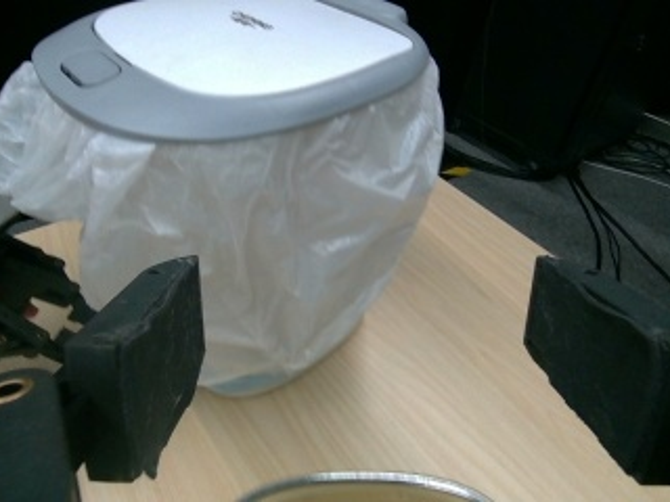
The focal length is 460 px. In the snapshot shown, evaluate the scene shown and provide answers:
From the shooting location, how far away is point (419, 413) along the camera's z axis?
1.195ft

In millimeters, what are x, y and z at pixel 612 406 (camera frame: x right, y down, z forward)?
(44, 25, 73)

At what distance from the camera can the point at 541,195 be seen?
168.5 cm

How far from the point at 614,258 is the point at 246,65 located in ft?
5.11

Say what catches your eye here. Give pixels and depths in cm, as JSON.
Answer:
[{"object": "white plastic bag", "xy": [258, 229], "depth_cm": 22.0}]

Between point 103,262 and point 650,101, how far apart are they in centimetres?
225.6

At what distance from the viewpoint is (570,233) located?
60.44 inches

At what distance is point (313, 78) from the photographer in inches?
8.45

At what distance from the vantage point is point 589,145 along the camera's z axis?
1.73 metres

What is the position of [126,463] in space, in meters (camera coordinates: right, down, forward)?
(-0.031, 0.031, 0.066)

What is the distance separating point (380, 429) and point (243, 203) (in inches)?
9.01

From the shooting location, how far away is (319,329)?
0.30 meters

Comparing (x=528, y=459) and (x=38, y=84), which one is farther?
(x=528, y=459)

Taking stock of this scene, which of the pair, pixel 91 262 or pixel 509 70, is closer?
pixel 91 262

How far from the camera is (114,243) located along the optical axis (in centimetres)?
21.0

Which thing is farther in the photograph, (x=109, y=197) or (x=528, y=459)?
(x=528, y=459)

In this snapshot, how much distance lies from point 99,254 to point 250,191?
0.08 metres

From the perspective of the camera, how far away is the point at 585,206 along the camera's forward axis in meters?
1.66
